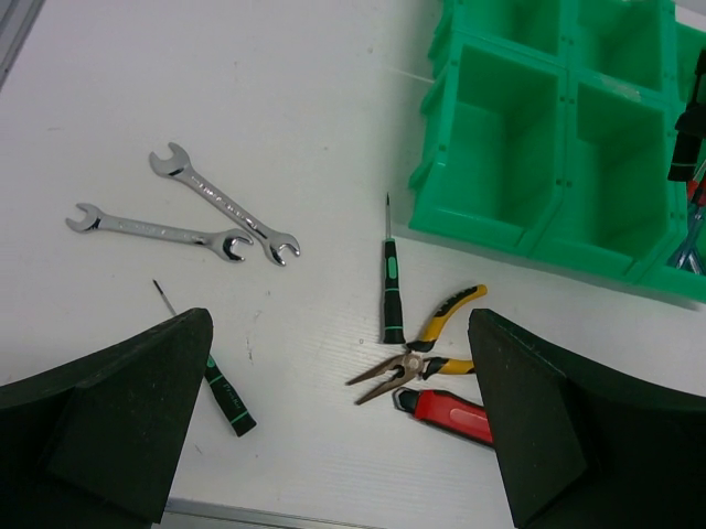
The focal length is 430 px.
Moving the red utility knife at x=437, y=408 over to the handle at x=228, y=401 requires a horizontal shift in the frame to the left.
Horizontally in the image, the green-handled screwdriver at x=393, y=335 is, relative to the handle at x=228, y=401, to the right.
